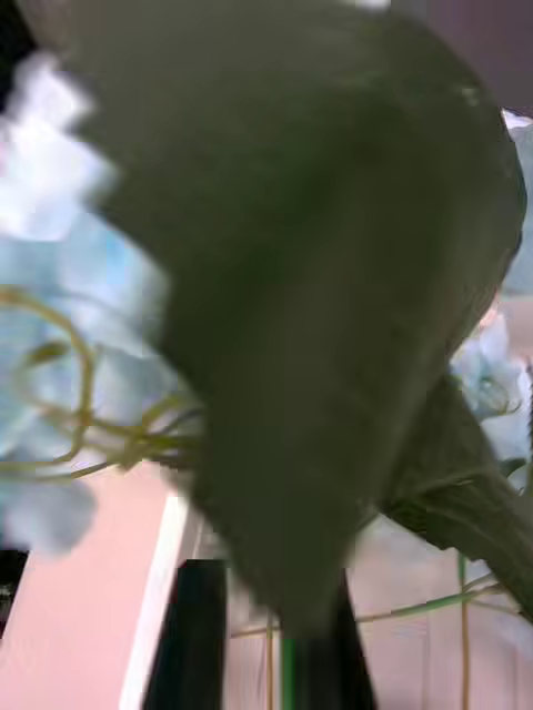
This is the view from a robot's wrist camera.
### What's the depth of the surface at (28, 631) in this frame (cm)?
35.1

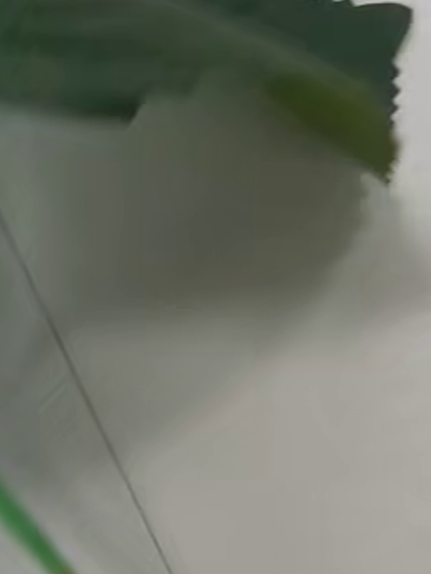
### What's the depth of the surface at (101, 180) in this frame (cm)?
13.2

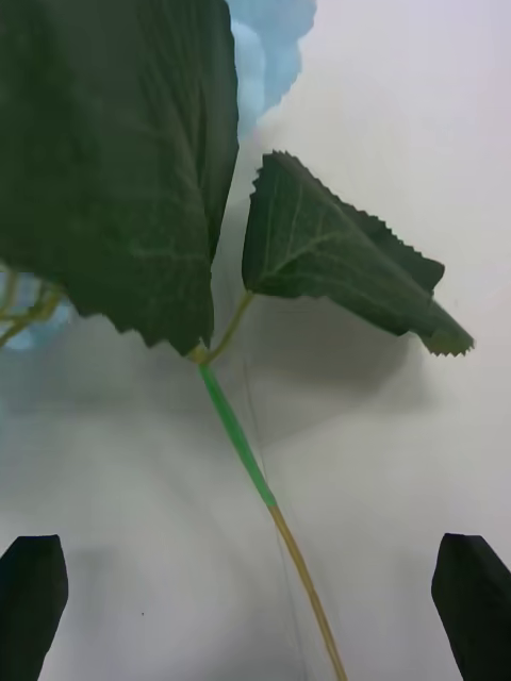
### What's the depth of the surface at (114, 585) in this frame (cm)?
12.2

